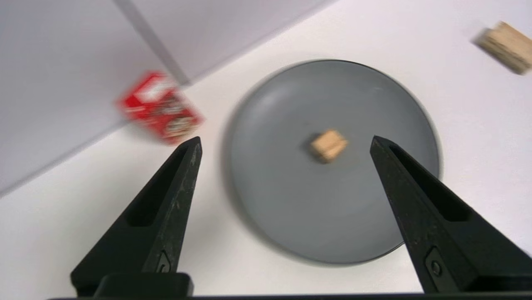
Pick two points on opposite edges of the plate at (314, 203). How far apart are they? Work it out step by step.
True span ≈ 23.2 cm
Edge pixels: (282, 247), (376, 70)
Span in the image = √((376 - 282)² + (247 - 70)²) = 200 px
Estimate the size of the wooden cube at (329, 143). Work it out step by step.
True span ≈ 3.3 cm
Edge pixels: (318, 155), (339, 134)
Span in the image = √((339 - 318)² + (155 - 134)²) = 30 px
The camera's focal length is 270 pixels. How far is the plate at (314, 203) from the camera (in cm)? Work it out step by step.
Depth = focal length · true span / span in the image = 270 · 23.2 / 200 = 31.3 cm
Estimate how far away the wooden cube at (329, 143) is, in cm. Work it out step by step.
Depth = focal length · true span / span in the image = 270 · 3.3 / 30 = 29.7 cm
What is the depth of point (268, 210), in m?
0.294
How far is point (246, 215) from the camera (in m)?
0.308
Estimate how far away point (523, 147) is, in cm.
28.9
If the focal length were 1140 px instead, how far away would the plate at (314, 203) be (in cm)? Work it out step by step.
Depth = focal length · true span / span in the image = 1140 · 23.2 / 200 = 132.2 cm
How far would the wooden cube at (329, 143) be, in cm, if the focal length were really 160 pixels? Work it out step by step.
Depth = focal length · true span / span in the image = 160 · 3.3 / 30 = 17.6 cm
